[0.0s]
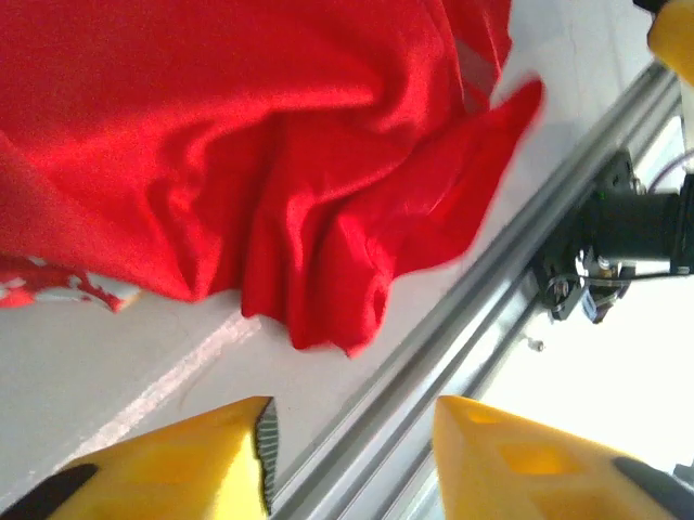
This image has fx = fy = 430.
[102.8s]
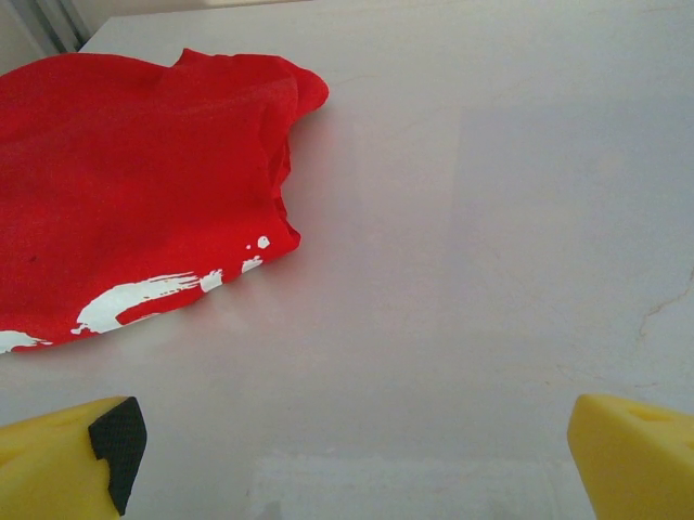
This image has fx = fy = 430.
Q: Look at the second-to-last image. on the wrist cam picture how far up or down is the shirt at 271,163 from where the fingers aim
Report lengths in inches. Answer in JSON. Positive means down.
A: {"down_in": -1.2}
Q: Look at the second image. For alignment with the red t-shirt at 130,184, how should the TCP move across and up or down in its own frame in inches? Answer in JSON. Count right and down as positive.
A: {"right_in": -3.5, "down_in": -1.0}
